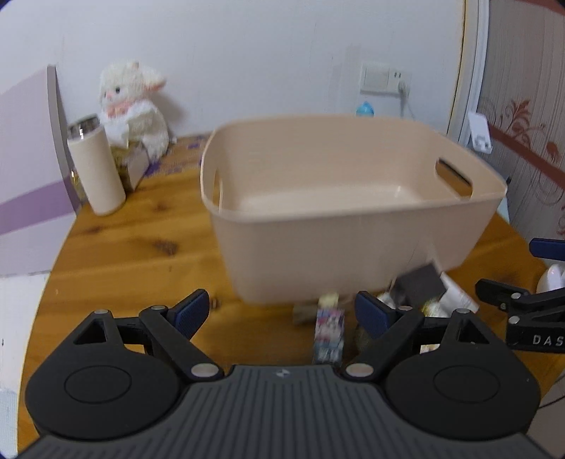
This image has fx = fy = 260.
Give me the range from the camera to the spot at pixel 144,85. 43.1 cm.
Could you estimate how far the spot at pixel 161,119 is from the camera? 51.4 cm.
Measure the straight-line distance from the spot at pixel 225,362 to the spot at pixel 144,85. 53.0 cm.
